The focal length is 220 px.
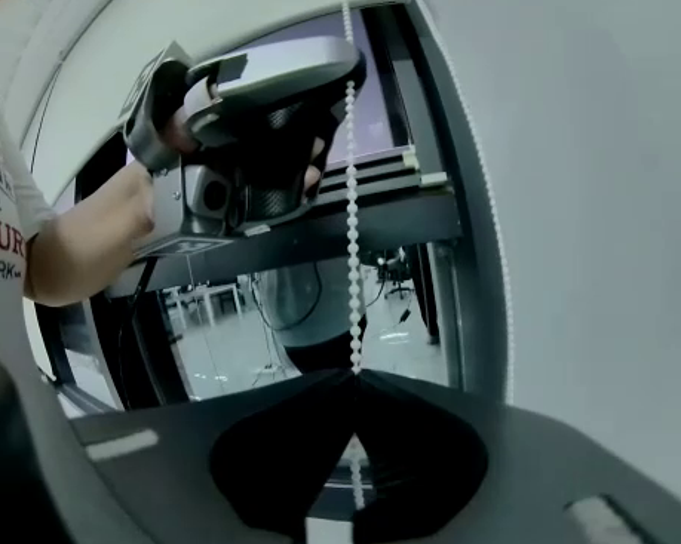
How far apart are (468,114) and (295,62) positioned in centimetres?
20.2

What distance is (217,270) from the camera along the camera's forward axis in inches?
12.19

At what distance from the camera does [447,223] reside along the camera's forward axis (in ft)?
0.809

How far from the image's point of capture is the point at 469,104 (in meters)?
0.184

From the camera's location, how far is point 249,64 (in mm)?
86

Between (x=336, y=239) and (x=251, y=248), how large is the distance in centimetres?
11.7

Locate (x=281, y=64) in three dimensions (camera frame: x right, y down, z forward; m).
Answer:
(-0.031, -0.101, 0.084)

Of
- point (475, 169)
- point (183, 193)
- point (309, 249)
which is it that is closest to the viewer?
point (183, 193)

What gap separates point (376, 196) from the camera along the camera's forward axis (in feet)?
0.850

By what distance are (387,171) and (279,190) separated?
0.547ft

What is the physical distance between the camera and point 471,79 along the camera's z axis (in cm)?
17.2

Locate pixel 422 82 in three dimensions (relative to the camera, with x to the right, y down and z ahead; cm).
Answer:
(9.8, -23.6, 21.5)

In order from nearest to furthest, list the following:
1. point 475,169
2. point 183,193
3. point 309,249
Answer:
point 183,193 < point 475,169 < point 309,249

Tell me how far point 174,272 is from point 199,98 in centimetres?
32.2

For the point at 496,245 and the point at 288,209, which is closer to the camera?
the point at 288,209

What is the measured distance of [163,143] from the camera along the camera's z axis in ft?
0.354

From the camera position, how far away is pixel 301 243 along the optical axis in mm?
280

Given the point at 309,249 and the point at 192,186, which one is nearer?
the point at 192,186

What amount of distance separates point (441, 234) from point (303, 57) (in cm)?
22.7

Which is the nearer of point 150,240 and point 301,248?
point 150,240

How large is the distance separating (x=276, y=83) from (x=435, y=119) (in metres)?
0.220

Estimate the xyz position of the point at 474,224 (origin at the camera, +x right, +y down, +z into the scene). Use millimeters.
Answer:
(138, -49, 206)

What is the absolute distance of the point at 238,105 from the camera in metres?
0.095
